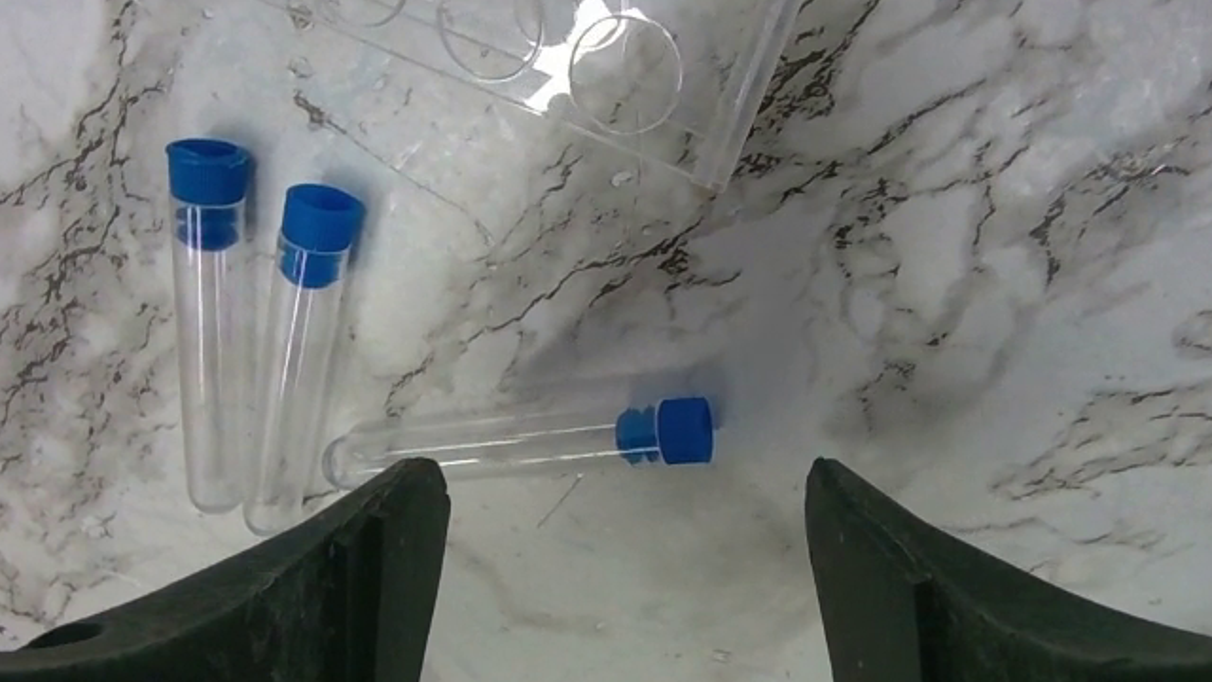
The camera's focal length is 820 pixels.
Which way in the image would the blue-capped tube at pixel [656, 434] need to slide to cover the blue cap at pixel [320, 222], left or right? -> left
Reading this image like a line of English text, which would you reach first, the blue cap at pixel [320, 222] or the blue-capped tube? -> the blue cap
If the photo were flipped upside down, which of the blue-capped tube or the blue cap at pixel [320, 222] would end up nearer the bottom edge? -> the blue cap
Using the usual image convention with the origin at the top-left corner, which has a smaller row index: the blue-capped tube or the blue cap at pixel [320, 222]? -> the blue cap
